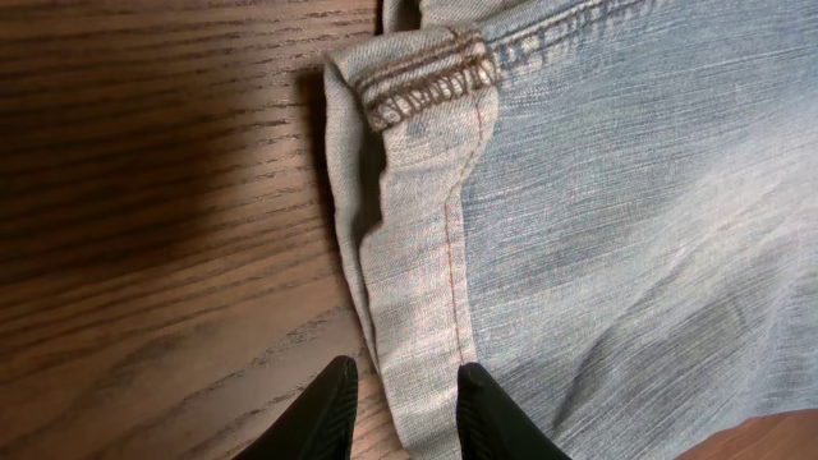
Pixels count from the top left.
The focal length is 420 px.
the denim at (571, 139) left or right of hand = right
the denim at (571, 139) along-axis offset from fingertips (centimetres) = 8.0
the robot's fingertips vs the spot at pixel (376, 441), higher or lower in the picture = higher
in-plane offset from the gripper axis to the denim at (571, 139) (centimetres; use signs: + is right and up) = (6.0, 3.6)
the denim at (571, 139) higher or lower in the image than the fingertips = higher
